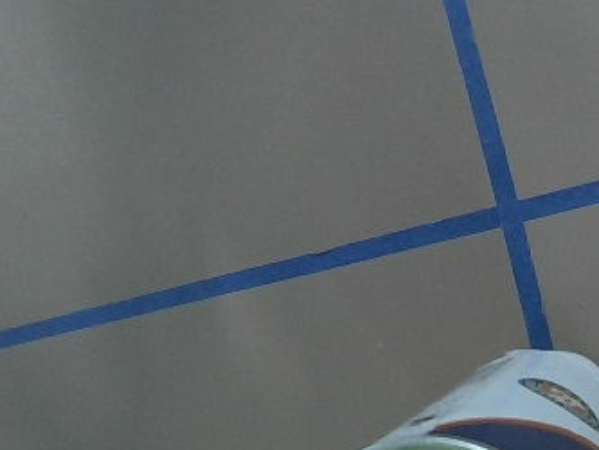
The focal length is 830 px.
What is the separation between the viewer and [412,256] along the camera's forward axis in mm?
397

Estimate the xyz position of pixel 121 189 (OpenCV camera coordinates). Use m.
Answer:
(-0.097, -0.019, 0.461)

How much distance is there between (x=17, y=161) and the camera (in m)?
0.489

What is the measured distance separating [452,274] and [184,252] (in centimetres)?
14.5

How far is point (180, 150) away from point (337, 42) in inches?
4.01

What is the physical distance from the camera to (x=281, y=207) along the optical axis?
424 millimetres

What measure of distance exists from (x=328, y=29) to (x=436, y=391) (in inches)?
7.31

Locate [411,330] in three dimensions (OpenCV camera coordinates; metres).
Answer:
(0.054, 0.051, 0.396)

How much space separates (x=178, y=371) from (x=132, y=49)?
6.92 inches

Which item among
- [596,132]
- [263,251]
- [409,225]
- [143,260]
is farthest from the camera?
[143,260]

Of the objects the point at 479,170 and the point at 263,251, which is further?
the point at 263,251

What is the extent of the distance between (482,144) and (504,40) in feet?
0.162

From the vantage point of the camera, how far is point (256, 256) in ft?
1.407

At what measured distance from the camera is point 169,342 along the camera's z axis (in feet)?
1.468

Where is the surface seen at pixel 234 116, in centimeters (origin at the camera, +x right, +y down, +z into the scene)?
(-3.3, -5.6, 43.5)

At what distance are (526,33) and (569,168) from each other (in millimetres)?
66

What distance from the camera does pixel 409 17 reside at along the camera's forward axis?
0.400m

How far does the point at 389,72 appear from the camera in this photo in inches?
15.87

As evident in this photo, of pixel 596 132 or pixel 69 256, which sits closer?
pixel 596 132

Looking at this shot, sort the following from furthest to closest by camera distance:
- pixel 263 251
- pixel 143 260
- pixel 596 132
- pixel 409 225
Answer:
pixel 143 260
pixel 263 251
pixel 409 225
pixel 596 132

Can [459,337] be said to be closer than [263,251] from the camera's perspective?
Yes

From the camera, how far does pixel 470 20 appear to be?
388 millimetres

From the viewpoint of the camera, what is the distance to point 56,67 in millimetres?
479
